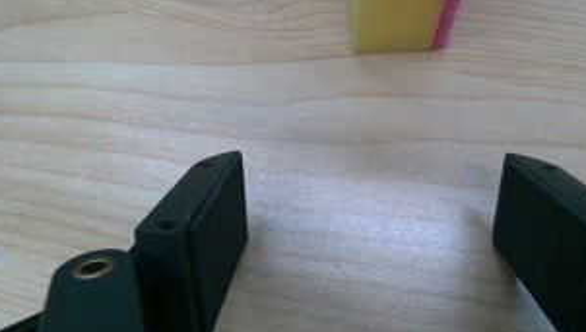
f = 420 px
1. Estimate how far from the lens pixel (x=288, y=199) is. (in cm) Reply in plain English.
Roughly 11.2 cm from the viewpoint.
2. What distance is pixel (x=340, y=132) from the camera at? (in cm) Reply in plain English.
Somewhere near 12.1 cm.
3. What's the depth of pixel (x=152, y=154) in this frame? (in cm) Reply in plain English.
12.2 cm.
4. Find the distance between pixel (x=307, y=181) and the camera. (in cm) Reply in plain English.
11.4 cm.
5. Estimate how far from the lens pixel (x=486, y=173) is. (in cm) Reply in plain English.
About 11.1 cm.
6. distance from camera to pixel (x=464, y=166)? (in cm) Reply in plain English.
The camera is 11.2 cm from pixel (x=464, y=166).
